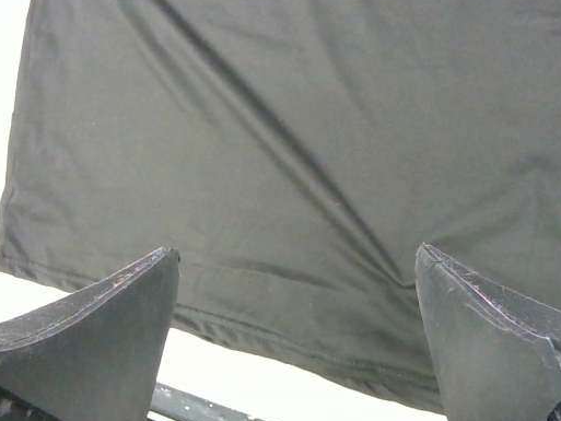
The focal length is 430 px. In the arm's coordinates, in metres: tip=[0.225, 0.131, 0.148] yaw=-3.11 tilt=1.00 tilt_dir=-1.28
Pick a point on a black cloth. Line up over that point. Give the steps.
Black cloth: pixel (291, 109)
Going straight down, the gripper lands at: (381, 246)
Error right in the picture ≈ -0.060 m
Error up in the picture ≈ 0.095 m
Picture right, in the arm's axes = (cos(yaw), sin(yaw)) = (cos(-3.11), sin(-3.11)) = (-1.000, -0.032)
Picture up, in the arm's axes = (-sin(yaw), cos(yaw)) = (0.032, -1.000)
Move = error right × picture right + error up × picture up = -0.060 × (-1.000, -0.032) + 0.095 × (0.032, -1.000) = (0.063, -0.093) m
New position = tip + move = (0.225, 0.131) + (0.063, -0.093) = (0.288, 0.038) m
Distance to move = √(0.063² + (-0.093)²) = 0.112 m
Lined up to begin with (within 0.02 m)? 0.112 ≥ 0.02, so no
